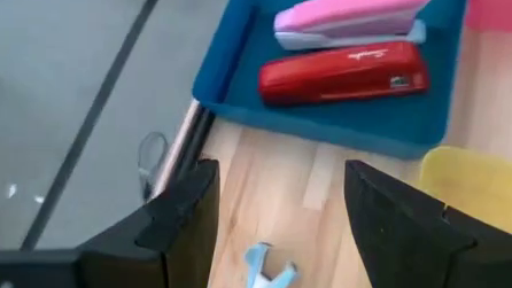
1. Name the side of the remover seen at (258, 287) where the red stapler seen at (347, 75) isn't, left or right. Return JSON.
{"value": "left"}
2. If the arm swaps the places of the red stapler seen at (347, 75) and the remover seen at (258, 287), which way does the remover seen at (258, 287) travel in the image, right or left? Return JSON.
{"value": "right"}
